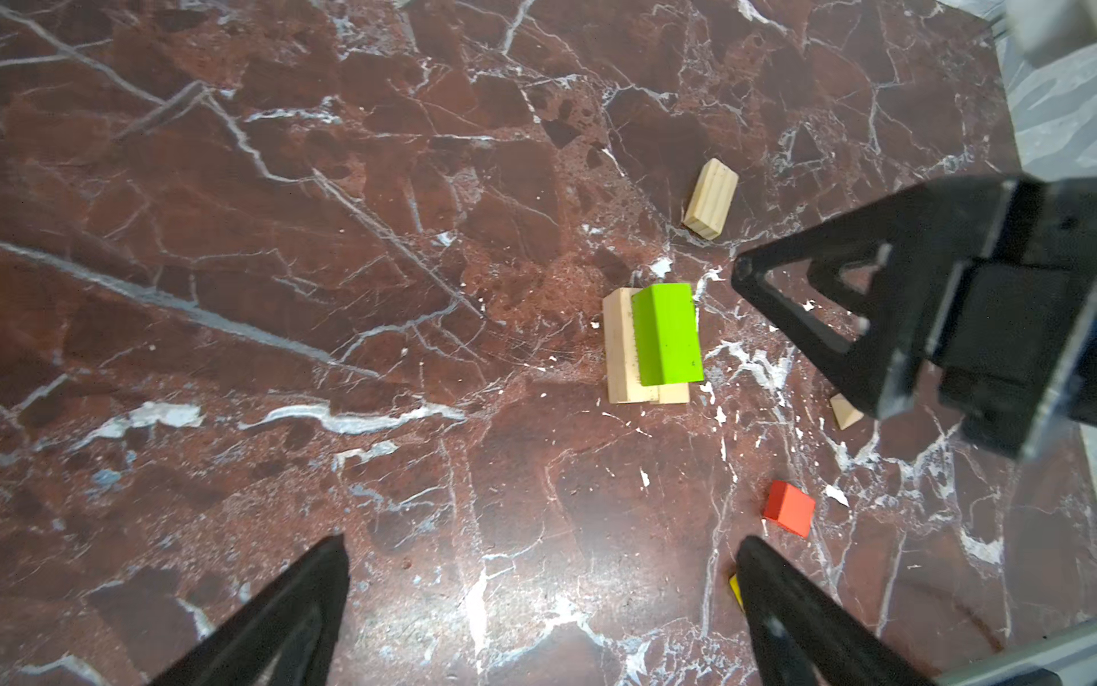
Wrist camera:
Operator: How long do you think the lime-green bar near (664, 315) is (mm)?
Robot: The longest measurement of the lime-green bar near (664, 315) is around 60 mm.
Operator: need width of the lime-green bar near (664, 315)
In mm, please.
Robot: A gripper closing on the lime-green bar near (664, 315) needs an opening of about 39 mm.
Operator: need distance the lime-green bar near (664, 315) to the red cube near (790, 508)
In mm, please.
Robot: From the lime-green bar near (664, 315) to the red cube near (790, 508) it is 191 mm.
